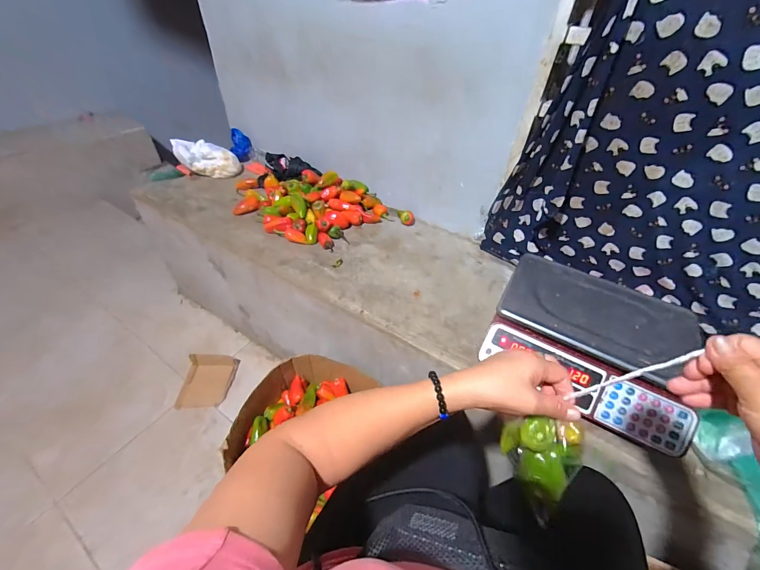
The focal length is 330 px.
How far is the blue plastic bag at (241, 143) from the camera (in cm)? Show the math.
Edges: (240, 130), (239, 161)
True span ~ 12.1 cm
Apparent span = sqrt((240 - 239)**2 + (161 - 130)**2) = 31 px
Depth = focal length * true span / apparent span = 330 * 12.1 / 31 = 128.8 cm
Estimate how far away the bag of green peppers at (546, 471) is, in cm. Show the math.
Edges: (541, 416), (541, 525)
True span ~ 11.5 cm
Apparent span = 525 - 416 = 109 px
Depth = focal length * true span / apparent span = 330 * 11.5 / 109 = 34.8 cm
